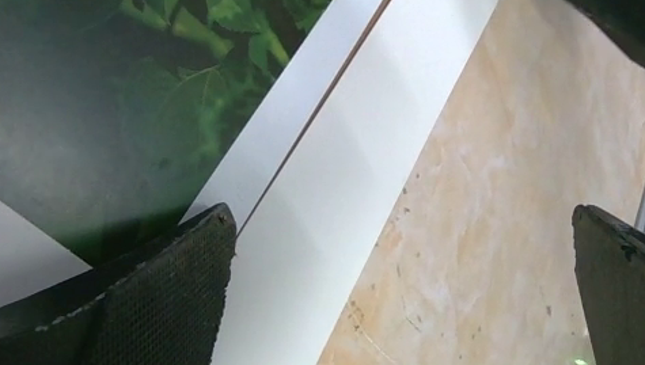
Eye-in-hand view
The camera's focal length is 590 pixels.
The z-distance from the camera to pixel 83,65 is 5.3 in.
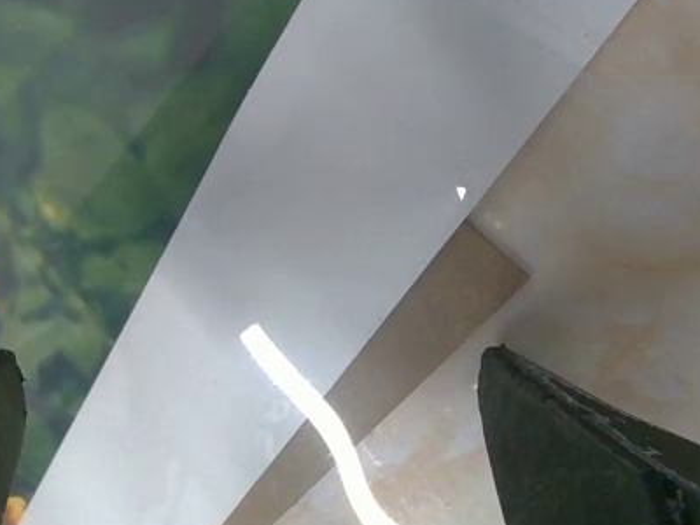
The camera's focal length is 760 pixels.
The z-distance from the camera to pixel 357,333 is 6.6 in.
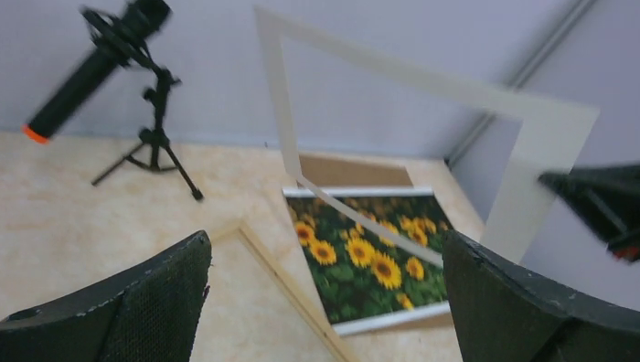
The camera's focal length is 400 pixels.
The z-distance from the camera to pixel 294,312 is 24.0 in.
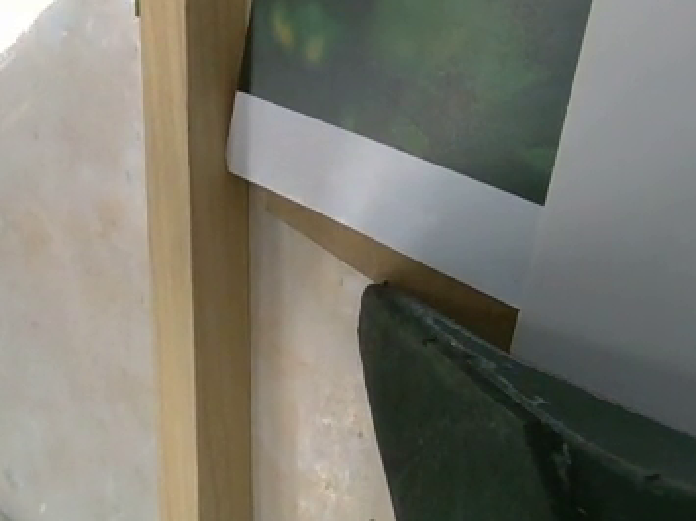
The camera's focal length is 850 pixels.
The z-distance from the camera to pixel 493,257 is 5.4 in.
